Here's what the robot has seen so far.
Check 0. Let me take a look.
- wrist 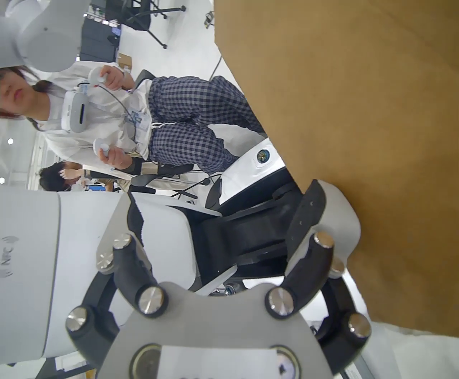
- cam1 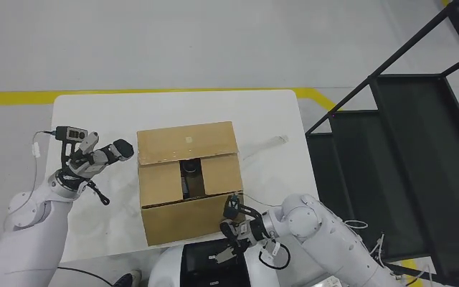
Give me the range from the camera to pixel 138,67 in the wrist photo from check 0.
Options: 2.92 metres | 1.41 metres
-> 2.92 metres
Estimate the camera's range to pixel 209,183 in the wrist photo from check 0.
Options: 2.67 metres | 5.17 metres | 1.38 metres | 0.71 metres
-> 1.38 metres
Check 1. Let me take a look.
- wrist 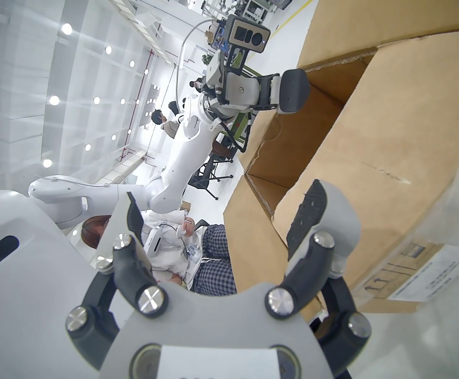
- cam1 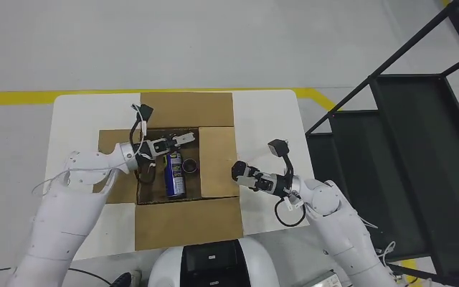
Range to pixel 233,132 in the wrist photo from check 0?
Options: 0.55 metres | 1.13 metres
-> 1.13 metres
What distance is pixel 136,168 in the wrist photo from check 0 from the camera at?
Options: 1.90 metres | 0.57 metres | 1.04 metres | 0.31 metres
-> 1.04 metres
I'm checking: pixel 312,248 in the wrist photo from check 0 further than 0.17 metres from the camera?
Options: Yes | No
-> No
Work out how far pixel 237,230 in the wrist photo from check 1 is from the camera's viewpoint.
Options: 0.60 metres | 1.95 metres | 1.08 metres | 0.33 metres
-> 0.33 metres
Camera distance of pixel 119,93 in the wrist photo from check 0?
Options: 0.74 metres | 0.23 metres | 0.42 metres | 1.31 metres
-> 0.74 metres
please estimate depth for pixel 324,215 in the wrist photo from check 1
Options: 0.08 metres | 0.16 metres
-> 0.08 metres
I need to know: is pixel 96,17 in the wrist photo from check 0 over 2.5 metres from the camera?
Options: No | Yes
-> Yes
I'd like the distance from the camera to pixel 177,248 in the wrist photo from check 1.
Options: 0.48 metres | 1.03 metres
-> 1.03 metres
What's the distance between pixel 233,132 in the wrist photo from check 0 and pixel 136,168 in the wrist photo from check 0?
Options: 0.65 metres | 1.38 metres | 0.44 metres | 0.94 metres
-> 0.65 metres
